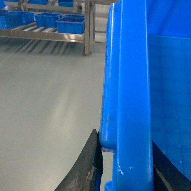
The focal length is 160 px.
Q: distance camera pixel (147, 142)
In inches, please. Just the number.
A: 2.8
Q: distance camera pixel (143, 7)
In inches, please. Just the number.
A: 3.7
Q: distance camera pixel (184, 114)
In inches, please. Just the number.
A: 9.2
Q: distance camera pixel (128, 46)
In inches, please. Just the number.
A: 3.3
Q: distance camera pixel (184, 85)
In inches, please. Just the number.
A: 9.8
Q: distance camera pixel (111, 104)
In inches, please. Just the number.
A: 3.2
